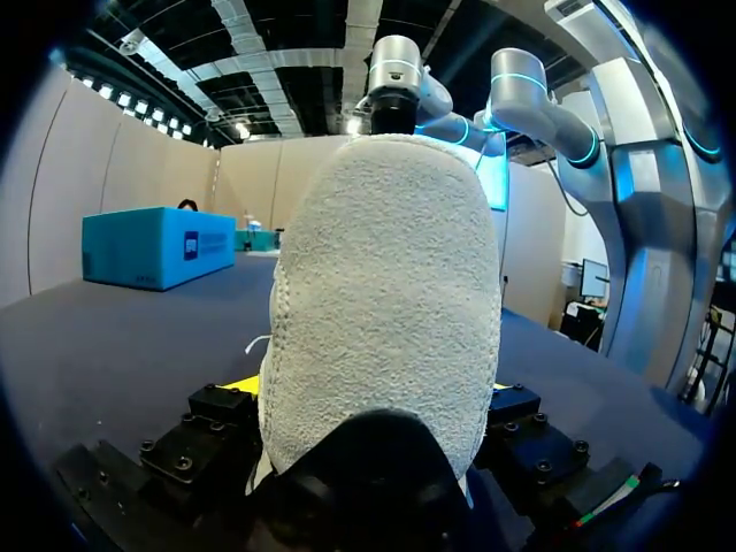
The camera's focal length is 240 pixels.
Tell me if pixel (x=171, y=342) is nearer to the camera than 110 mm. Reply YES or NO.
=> NO
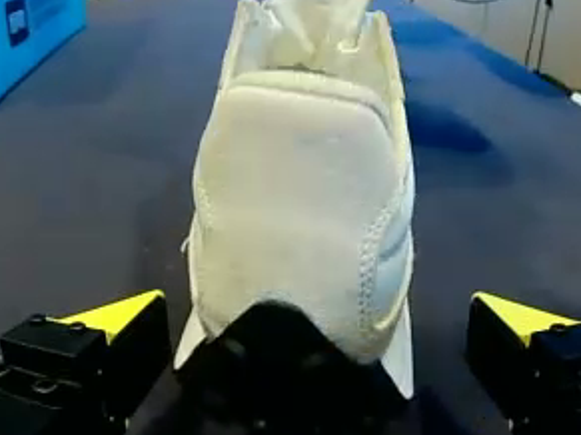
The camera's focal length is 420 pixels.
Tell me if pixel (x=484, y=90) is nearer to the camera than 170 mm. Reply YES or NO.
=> NO
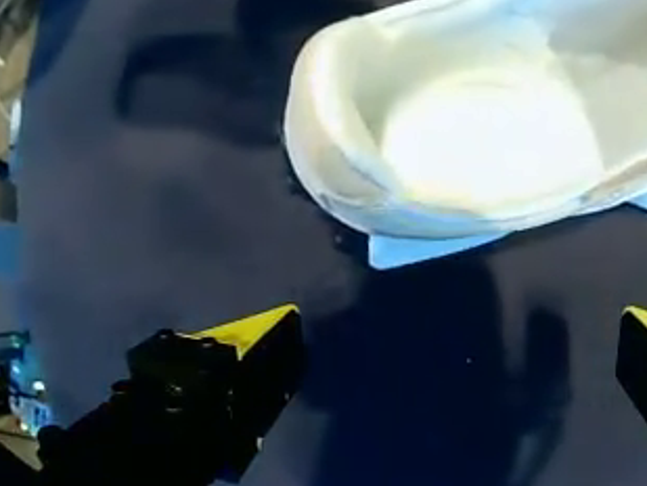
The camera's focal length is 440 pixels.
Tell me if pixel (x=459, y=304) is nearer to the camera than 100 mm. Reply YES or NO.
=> NO
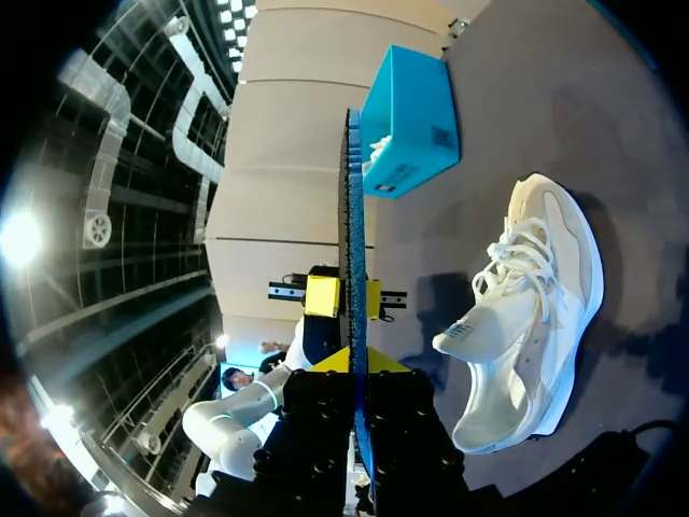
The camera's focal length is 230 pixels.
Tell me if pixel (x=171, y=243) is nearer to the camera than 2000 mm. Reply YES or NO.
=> NO
